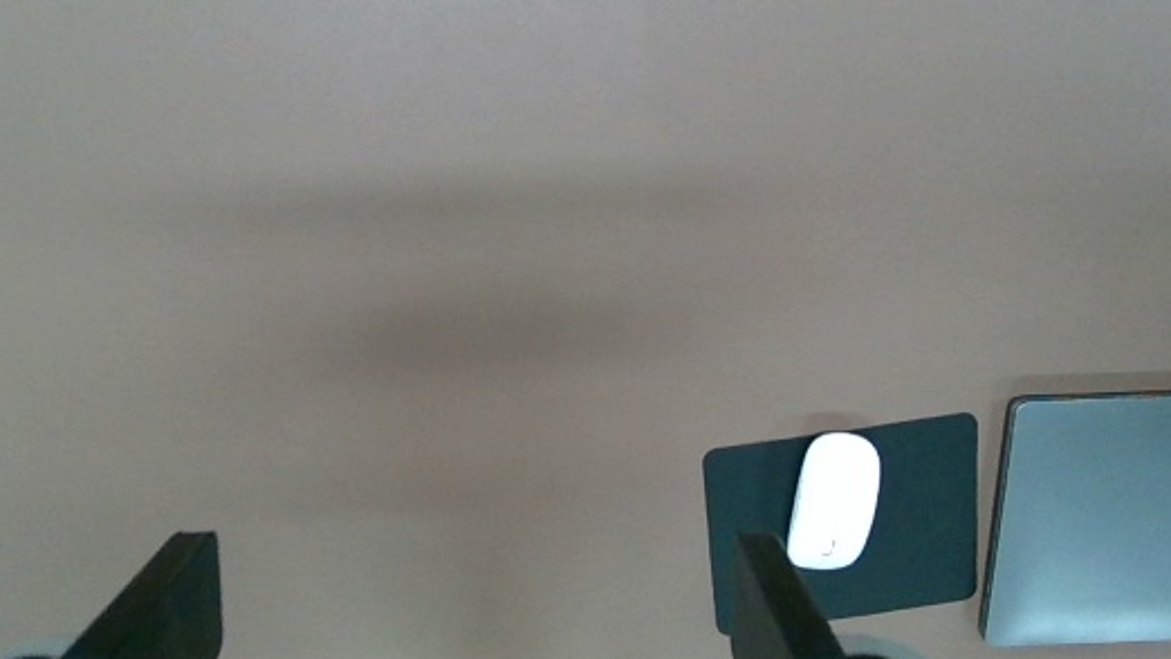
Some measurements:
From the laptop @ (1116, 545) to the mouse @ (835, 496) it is 23.2 cm.
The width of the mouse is 6.0 cm.
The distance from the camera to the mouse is 63.4 cm.
